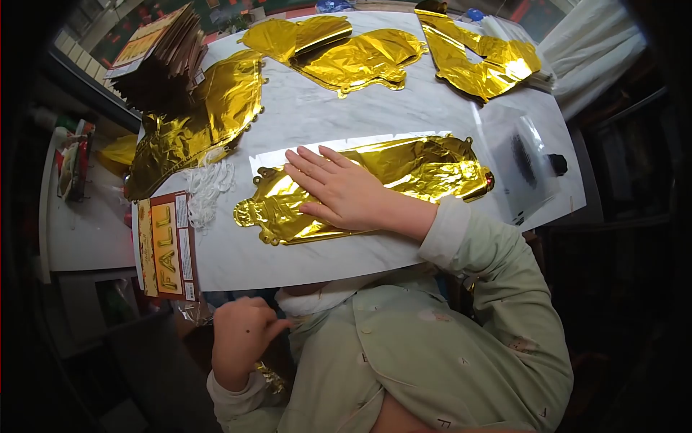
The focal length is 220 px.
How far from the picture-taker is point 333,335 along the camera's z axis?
304mm

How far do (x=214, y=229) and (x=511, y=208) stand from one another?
0.556 metres

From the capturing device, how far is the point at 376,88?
1.206 ft

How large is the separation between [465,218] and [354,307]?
24.0 centimetres

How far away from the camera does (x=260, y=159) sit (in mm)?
341

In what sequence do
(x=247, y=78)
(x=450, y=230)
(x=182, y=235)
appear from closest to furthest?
(x=450, y=230)
(x=182, y=235)
(x=247, y=78)

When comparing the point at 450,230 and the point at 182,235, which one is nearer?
the point at 450,230

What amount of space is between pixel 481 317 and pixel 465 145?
0.314 meters

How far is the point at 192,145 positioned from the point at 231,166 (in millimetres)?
119

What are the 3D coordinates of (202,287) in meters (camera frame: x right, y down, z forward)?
(-0.264, 0.141, 0.317)

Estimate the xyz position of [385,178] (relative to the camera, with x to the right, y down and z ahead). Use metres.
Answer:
(0.056, -0.048, 0.347)

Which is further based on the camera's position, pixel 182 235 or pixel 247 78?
pixel 247 78

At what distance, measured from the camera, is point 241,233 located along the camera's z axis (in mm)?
327

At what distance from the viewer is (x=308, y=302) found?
17.01 inches

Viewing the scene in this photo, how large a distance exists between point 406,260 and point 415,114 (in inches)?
10.07

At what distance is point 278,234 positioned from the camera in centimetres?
32.9

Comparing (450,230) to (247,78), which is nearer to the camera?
(450,230)

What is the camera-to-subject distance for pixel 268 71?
1.198 feet

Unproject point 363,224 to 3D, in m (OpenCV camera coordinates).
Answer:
(0.019, 0.021, 0.306)

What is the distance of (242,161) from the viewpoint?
13.43 inches

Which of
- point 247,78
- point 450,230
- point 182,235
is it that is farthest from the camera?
point 247,78

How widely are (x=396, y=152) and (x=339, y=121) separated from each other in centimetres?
11.0

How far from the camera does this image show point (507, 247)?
0.850 ft
